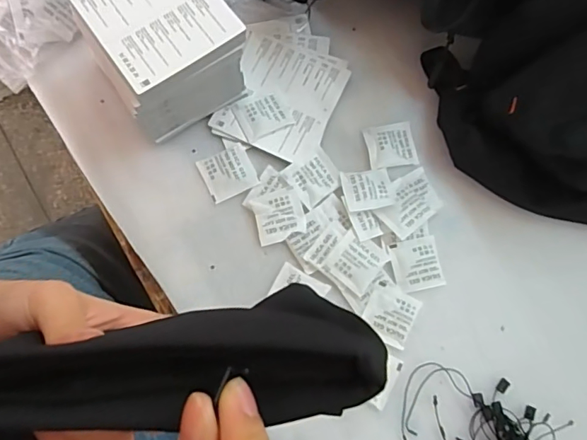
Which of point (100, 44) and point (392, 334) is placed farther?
point (392, 334)

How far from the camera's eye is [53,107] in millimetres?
419

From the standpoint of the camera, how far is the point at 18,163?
1.17 m

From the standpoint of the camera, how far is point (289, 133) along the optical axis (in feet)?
1.37

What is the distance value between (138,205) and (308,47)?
0.667 feet

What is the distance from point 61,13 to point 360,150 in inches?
10.86

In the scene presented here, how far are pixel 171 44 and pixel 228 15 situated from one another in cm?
4.6

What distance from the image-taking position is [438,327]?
0.39 m

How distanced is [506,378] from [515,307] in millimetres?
57

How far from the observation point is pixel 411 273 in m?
0.40

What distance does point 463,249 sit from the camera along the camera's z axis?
0.41 metres

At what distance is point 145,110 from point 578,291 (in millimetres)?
374

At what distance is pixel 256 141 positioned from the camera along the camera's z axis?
1.352 ft

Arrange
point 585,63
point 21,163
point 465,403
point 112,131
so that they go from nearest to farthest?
1. point 585,63
2. point 465,403
3. point 112,131
4. point 21,163

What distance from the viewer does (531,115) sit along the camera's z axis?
1.205ft

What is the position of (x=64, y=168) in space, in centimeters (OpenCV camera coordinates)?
(-54.4, -12.4, 117.3)

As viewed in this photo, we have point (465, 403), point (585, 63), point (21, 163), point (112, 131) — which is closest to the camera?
point (585, 63)

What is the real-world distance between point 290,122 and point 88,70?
17.9cm

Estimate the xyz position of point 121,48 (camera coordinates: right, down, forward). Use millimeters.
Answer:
(-121, -120, 346)

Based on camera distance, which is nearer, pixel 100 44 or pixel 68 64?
pixel 100 44

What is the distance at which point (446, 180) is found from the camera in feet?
1.38

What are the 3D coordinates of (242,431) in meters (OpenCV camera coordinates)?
(-0.014, 0.058, 0.136)

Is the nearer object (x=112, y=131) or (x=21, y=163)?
(x=112, y=131)
